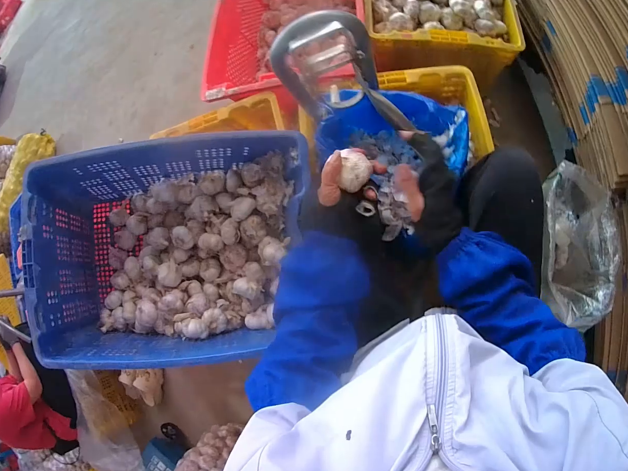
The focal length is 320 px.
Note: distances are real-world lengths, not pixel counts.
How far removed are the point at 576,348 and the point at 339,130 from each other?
0.512 meters

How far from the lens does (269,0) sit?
92.2cm

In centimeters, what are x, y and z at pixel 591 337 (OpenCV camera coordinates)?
(78.4, 28.5, 59.0)

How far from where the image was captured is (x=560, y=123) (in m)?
0.632

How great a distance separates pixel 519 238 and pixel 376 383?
0.305 meters

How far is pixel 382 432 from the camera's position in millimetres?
206

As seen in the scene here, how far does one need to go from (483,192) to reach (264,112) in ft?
1.702

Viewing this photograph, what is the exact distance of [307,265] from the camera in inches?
14.88

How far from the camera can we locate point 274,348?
0.386 meters

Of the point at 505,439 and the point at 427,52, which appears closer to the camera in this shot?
the point at 505,439

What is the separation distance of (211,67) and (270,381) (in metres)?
0.765

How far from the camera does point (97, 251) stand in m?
0.700

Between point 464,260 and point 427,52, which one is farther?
point 427,52

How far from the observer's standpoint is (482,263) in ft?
1.057

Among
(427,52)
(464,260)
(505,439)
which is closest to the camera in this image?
(505,439)

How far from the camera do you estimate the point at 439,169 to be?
34.0 cm

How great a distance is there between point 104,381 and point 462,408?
1.471 m

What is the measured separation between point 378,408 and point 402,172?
25.2 centimetres

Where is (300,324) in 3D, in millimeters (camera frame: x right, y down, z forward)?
(-17, 109, 377)

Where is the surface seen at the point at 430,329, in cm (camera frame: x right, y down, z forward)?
(11.1, 9.0, 27.7)

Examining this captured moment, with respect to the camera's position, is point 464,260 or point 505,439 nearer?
point 505,439

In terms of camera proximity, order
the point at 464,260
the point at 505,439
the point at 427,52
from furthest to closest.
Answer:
the point at 427,52, the point at 464,260, the point at 505,439

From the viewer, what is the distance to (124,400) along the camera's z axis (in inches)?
44.27
